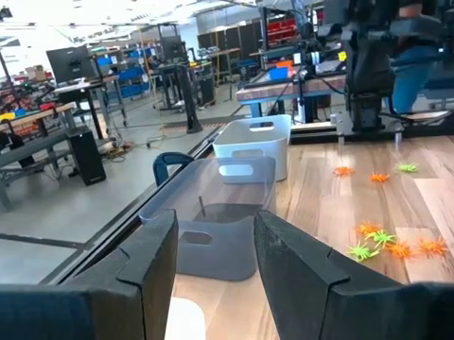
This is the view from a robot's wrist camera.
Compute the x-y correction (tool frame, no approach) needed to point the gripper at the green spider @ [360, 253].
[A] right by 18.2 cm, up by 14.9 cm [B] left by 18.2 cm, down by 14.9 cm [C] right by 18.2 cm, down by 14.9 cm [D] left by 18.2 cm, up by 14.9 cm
[C] right by 18.2 cm, down by 14.9 cm
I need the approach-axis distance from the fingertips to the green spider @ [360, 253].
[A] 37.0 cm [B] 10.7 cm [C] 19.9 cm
[C] 19.9 cm
